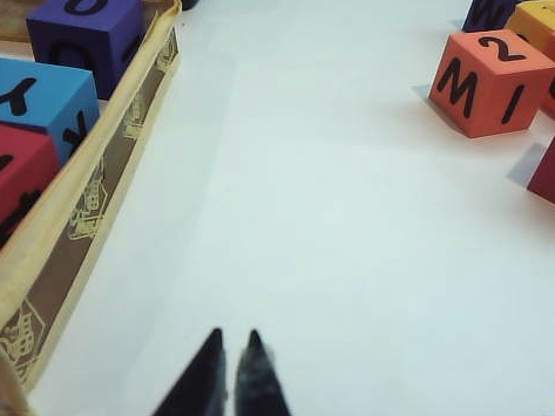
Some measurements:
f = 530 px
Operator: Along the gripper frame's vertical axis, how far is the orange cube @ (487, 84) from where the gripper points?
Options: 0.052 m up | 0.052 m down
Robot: 0.052 m down
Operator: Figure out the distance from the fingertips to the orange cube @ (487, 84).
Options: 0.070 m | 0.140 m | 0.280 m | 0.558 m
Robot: 0.280 m
